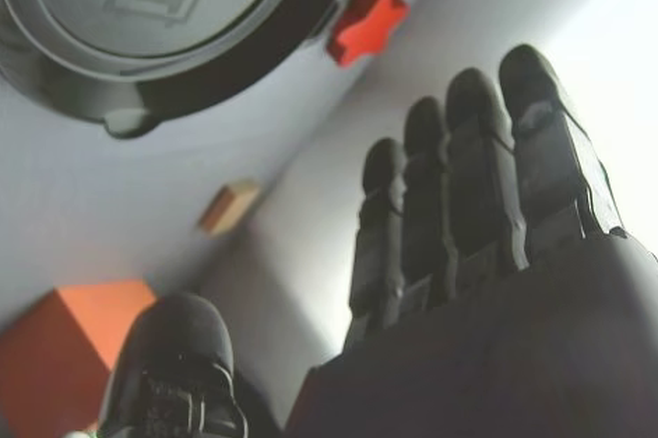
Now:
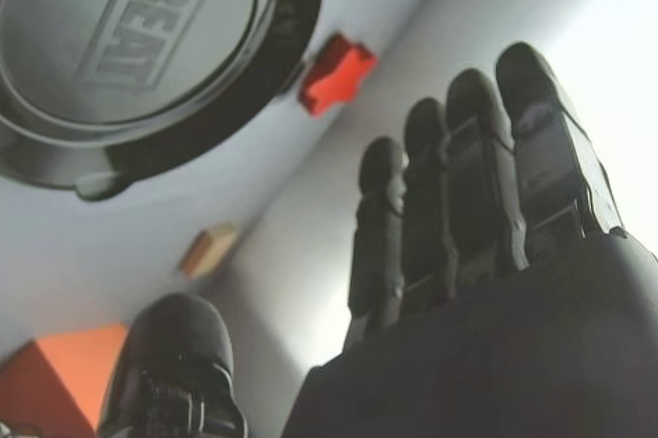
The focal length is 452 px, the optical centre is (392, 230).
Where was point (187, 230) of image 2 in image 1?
[210, 184]
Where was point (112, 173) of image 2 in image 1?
[141, 111]
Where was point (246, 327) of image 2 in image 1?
[263, 288]
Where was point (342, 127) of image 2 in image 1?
[368, 83]
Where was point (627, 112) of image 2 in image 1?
out of view
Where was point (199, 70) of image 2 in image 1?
[231, 5]
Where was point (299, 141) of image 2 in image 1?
[324, 96]
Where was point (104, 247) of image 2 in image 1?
[127, 195]
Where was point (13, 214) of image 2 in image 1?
[39, 150]
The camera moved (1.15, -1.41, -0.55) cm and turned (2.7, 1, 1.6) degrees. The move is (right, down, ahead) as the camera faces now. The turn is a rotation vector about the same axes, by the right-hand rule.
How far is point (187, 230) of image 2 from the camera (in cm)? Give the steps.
Match in image 1: (210, 184)
Lens distortion: small
With the camera's turn undone = (210, 184) rotated by (-2.7, -1, -1.6) degrees = (200, 210)
Parallax in y = 210 - 230 = -20 px
Pixels from centre = 210 - 230 = -20 px
Depth = (focal length * move down - pixels from centre * move ahead) / parallax = (452 * (-1.41) - (-20) * (-0.55)) / (-20) = (-637.32 - 11) / (-20) = -648.32 / (-20) = 32.4 cm
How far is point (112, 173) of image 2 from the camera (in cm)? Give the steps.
Match in image 1: (141, 111)
Lens distortion: small
With the camera's turn undone = (141, 111) rotated by (-2.7, -1, -1.6) degrees = (130, 140)
Parallax in y = 140 - 173 = -33 px
Pixels from centre = 140 - 230 = -90 px
Depth = (focal length * move down - pixels from centre * move ahead) / parallax = (452 * (-1.41) - (-90) * (-0.55)) / (-33) = (-637.32 - 49.5) / (-33) = -686.82 / (-33) = 20.8 cm
